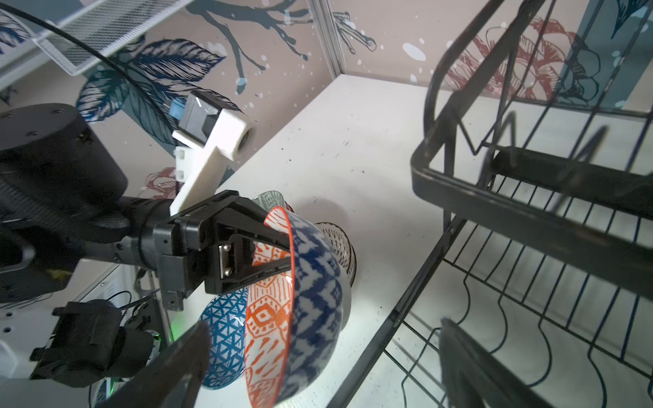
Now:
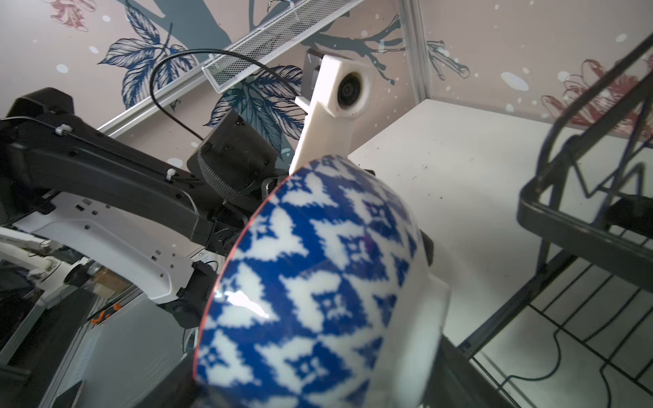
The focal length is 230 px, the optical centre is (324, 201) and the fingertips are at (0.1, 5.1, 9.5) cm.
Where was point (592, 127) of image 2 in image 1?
[468, 83]
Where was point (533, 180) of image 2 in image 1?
[421, 143]
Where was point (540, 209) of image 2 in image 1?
[430, 176]
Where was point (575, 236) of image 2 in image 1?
[464, 201]
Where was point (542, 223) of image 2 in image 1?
[435, 191]
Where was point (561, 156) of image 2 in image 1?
[445, 114]
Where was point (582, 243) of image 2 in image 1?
[471, 206]
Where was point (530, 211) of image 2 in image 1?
[422, 179]
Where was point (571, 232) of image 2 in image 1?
[460, 197]
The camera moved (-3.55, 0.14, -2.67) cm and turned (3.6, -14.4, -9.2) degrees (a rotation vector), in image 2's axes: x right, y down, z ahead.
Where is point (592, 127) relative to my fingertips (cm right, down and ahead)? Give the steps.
In image 1: (468, 83)
Lens distortion: small, but non-square pixels can throw off triangulation
Estimated depth: about 13.2 cm
Right of the camera: about 15.5 cm
Down from the camera: about -4.0 cm
Offset = (right, down, depth) - fingertips = (15.5, -4.0, 13.2) - (0.1, 5.1, 9.5) = (15.4, -9.1, 3.7) cm
Between the fingers? no
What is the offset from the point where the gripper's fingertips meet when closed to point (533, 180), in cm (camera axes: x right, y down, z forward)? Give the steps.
In image 1: (421, 143)
Lens distortion: small
Corrected for the turn = (421, 143) rotated by (-3.6, 14.4, 9.2) degrees = (506, 174)
Disparity in x = 506 - 533 = -27 px
Pixels from centre = 506 - 324 = 182 px
Depth = (focal length * move right - pixels from centre * move ahead) / disparity = (230 * (-3.55) - 182 * (-2.67)) / (-27) = (-816.5 - (-485.94)) / (-27) = -330.56 / (-27) = 12.2 cm
Right of the camera = (x - centre x) * depth / focal length = (533 - 324) * 12.2 / 230 = 11.1 cm
Down from the camera = (y - centre y) * depth / focal length = (180 - 201) * 12.2 / 230 = -1.1 cm
Offset = (right, down, depth) - fingertips = (11.1, -1.1, 12.2) - (0.1, 5.1, 9.5) = (11.0, -6.2, 2.7) cm
Between the fingers? no
